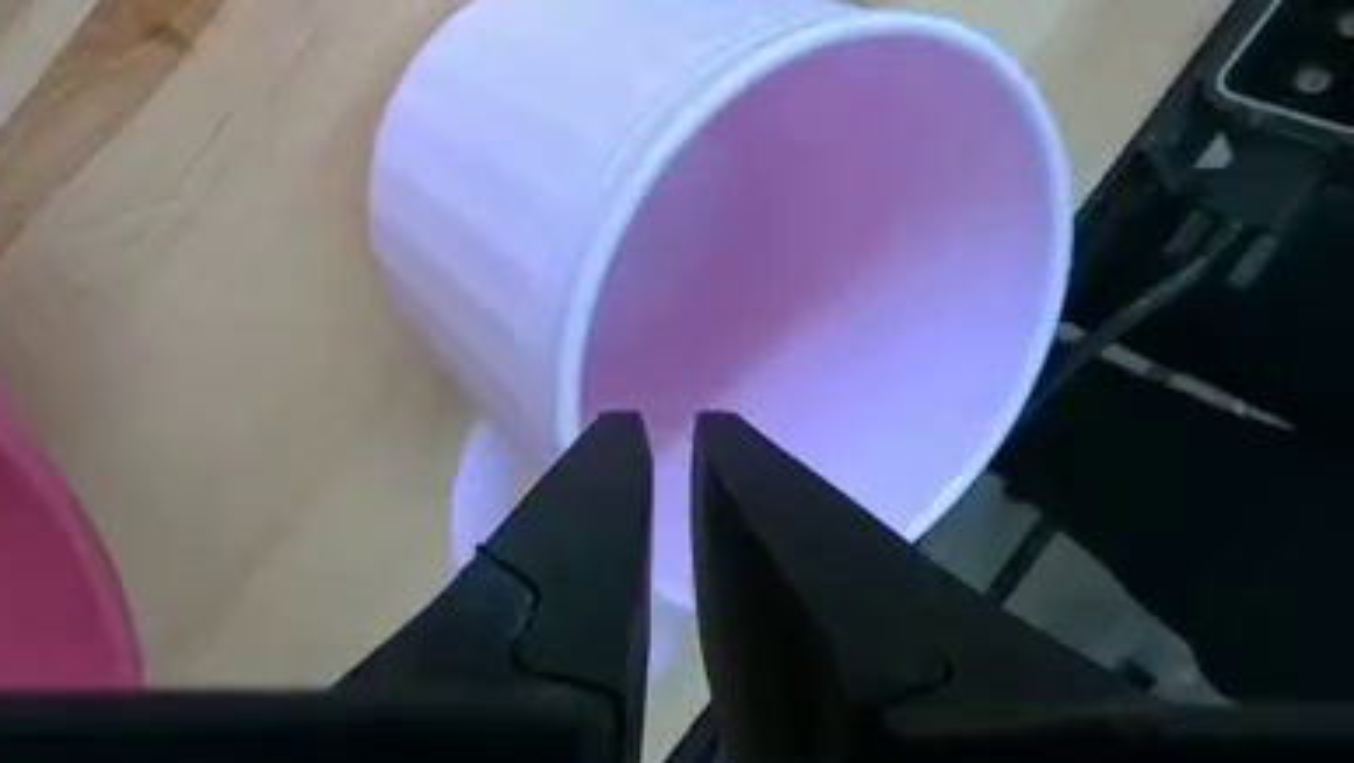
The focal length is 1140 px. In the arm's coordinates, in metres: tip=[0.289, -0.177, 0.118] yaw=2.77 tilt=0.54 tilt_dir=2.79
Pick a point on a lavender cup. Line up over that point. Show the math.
Lavender cup: pixel (746, 267)
Where the gripper would land: (510, 351)
Gap right in the picture ≈ 0.079 m
Gap up in the picture ≈ -0.018 m (measured in the arm's xy plane; from this camera angle, the point appears above the landing spot)
Picture right, in the arm's axes = (cos(yaw), sin(yaw)) = (cos(2.77), sin(2.77)) = (-0.932, 0.363)
Picture up, in the arm's axes = (-sin(yaw), cos(yaw)) = (-0.363, -0.932)
Move = gap right × picture right + gap up × picture up = 0.079 × (-0.932, 0.363) + (-0.018) × (-0.363, -0.932) = (-0.067, 0.045) m
Target = tip + move = (0.289, -0.177) + (-0.067, 0.045) = (0.222, -0.132) m
Distance to move = √((-0.067)² + 0.045²) = 0.081 m
Lined up before moving (within 0.02 m)? 0.081 ≥ 0.02, so no
